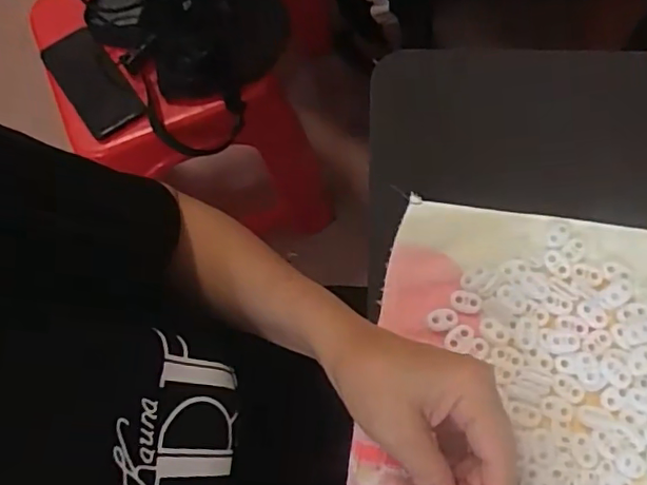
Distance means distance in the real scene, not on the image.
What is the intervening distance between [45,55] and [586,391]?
81.1cm

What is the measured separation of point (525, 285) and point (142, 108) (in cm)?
60.9

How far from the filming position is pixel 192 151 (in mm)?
809

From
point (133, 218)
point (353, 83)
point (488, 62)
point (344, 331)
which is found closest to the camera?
point (344, 331)

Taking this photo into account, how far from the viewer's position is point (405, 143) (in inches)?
22.26

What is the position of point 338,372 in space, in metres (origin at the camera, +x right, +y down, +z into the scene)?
(0.009, 0.073, 0.332)

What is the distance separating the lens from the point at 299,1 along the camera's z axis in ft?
3.885

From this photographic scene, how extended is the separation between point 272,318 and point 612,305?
234 millimetres

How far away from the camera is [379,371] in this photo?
32.3 cm

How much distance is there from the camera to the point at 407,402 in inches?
12.27

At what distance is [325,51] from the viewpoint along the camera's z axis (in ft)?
4.278

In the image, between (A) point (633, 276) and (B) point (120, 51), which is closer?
(A) point (633, 276)

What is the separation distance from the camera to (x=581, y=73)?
0.482 m

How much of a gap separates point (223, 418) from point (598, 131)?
394 mm

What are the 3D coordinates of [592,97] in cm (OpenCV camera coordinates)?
(22.6, -12.1, 49.7)

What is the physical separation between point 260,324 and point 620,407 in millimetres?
244

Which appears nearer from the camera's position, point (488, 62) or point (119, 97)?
point (488, 62)

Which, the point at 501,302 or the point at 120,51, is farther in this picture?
the point at 120,51

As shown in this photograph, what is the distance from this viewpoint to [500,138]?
543mm

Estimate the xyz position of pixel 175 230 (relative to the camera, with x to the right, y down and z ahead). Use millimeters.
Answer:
(-111, -9, 444)

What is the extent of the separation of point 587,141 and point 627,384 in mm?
230

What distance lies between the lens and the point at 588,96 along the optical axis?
19.54 inches

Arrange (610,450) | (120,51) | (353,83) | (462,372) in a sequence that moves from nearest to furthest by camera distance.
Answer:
(462,372) → (610,450) → (120,51) → (353,83)
